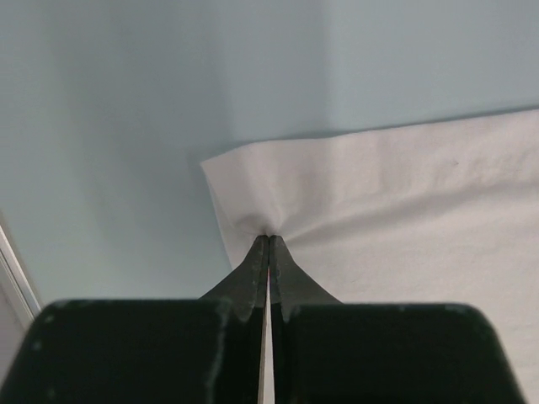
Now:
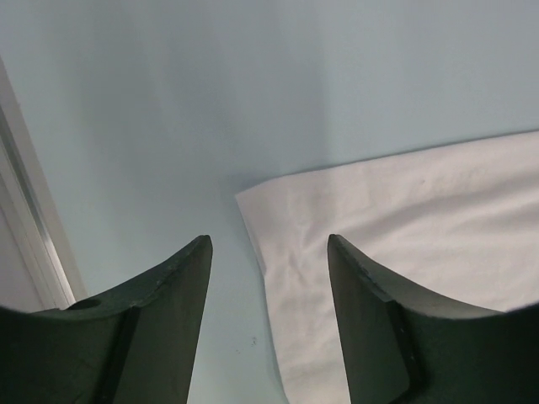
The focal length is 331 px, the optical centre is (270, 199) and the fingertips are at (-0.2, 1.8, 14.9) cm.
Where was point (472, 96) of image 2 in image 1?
out of view
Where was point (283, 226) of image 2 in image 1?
[263, 208]
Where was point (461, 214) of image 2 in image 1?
[505, 210]
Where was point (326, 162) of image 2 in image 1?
[327, 126]
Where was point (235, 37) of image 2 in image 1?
out of view
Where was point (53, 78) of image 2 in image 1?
out of view
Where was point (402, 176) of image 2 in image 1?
[430, 154]
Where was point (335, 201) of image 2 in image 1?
[334, 181]
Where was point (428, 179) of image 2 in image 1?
[463, 161]
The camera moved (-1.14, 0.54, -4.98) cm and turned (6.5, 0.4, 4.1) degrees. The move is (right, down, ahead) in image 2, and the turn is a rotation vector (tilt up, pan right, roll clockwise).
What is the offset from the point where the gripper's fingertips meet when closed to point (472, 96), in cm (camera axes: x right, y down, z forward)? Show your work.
In image 1: out of view, so can't triangulate
Estimated depth ≈ 18.2 cm
Right of the camera ≈ 11.3 cm
Down from the camera ≈ -5.7 cm
From the fingertips = (right, down, depth) - fingertips = (11.3, -5.7, 18.2) - (-0.2, 1.8, 14.9) = (11.5, -7.5, 3.3) cm
Would the fingertips close on that exact spot? no
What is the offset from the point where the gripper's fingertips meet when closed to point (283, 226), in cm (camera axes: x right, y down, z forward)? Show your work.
In image 1: (263, 208)
Lens distortion: small
Corrected for the turn = (263, 208) rotated by (-6.5, -0.4, -4.1) degrees = (263, 246)
Shift in x = 263 - 283 = -20 px
Pixels from centre = 263 - 270 = -7 px
Depth = (focal length × move right - pixels from centre × move ahead) / shift = (331 × (-1.14) - (-7) × (-4.98)) / (-20) = (-377.34 - 34.86) / (-20) = -412.2 / (-20) = 20.6 cm
Right of the camera = (x - centre x) × depth / focal length = (283 - 270) × 20.6 / 331 = 0.8 cm
Down from the camera = (y - centre y) × depth / focal length = (226 - 199) × 20.6 / 331 = 1.7 cm
From the fingertips = (right, down, depth) - fingertips = (0.8, 1.7, 20.6) - (-0.2, 1.8, 14.9) = (1.0, -0.1, 5.7) cm
Would the fingertips close on that exact spot? no
